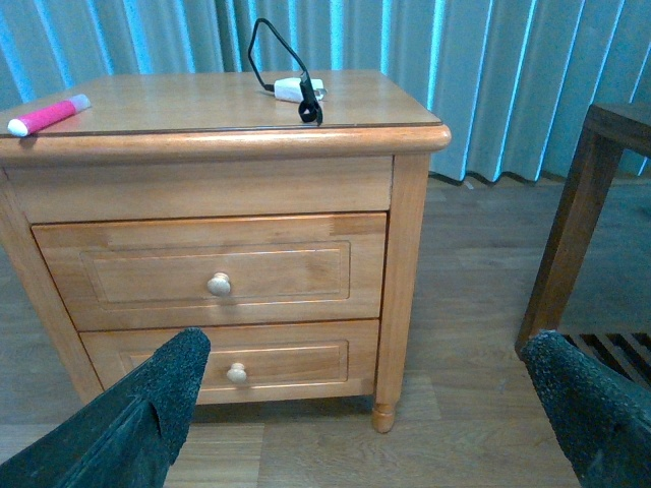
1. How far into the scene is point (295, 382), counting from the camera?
Close to 0.586 metres.
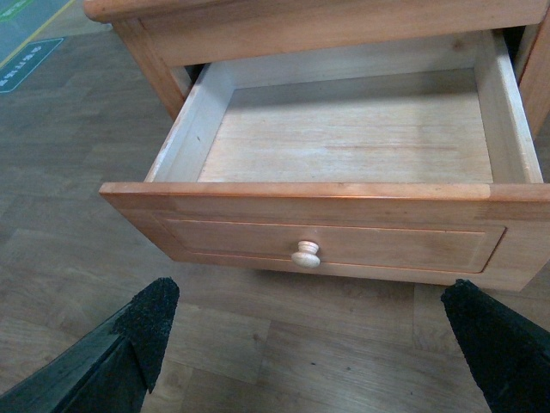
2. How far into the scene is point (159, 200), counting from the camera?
Close to 0.305 metres.
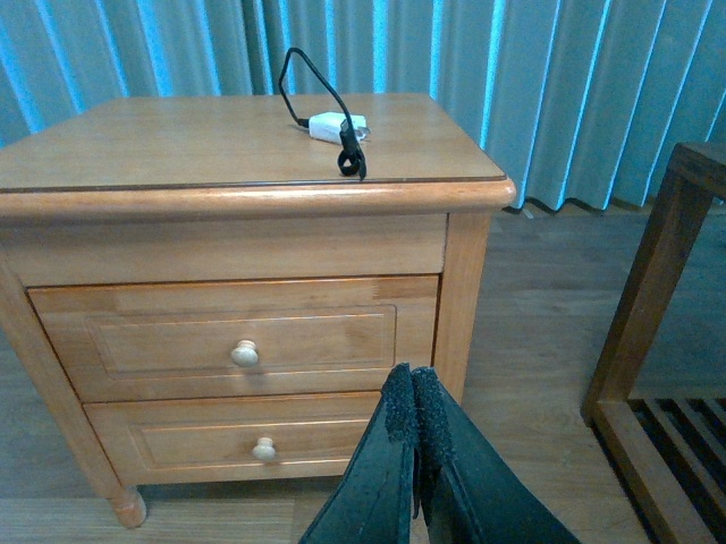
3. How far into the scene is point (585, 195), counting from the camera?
Close to 1.603 metres.
